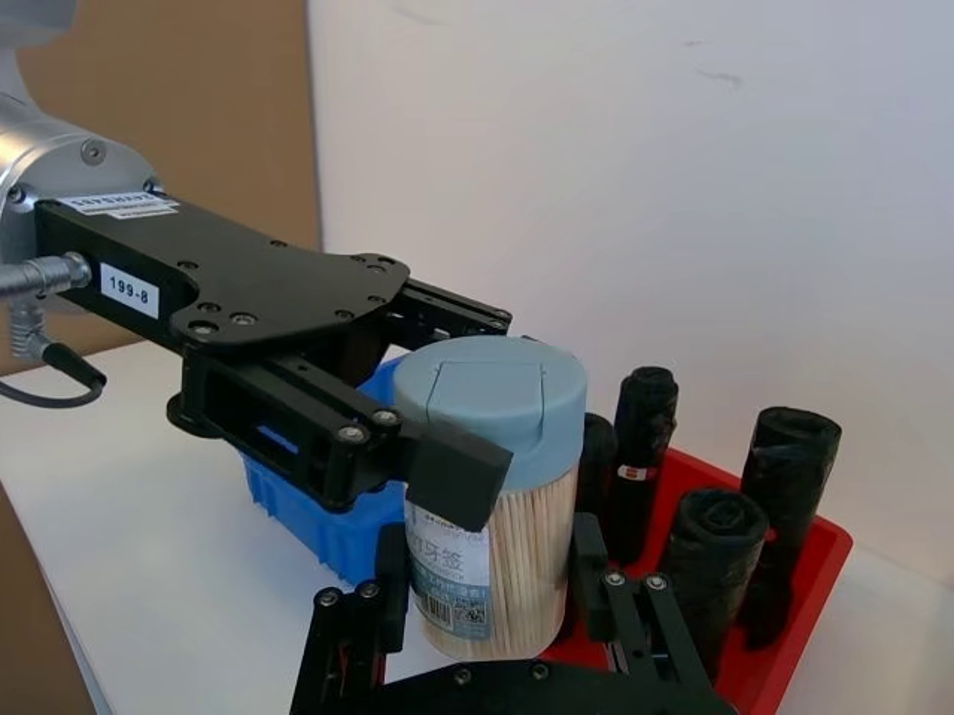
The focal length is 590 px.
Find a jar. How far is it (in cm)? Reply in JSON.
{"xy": [488, 584], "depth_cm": 12.3}
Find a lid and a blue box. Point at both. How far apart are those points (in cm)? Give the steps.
Lid: pixel (515, 391), depth ~ 11.5 cm
Blue box: pixel (343, 539), depth ~ 40.4 cm
Gap in the image plane ~ 15.5 cm
Depth gap = 40.4 - 11.5 = 28.9 cm
Total distance = sqrt(gap in the image plane**2 + depth gap**2) = sqrt(15.5**2 + 28.9**2) = 32.8 cm
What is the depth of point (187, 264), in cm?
15.1
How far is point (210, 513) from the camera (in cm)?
48.9
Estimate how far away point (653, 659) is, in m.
0.107
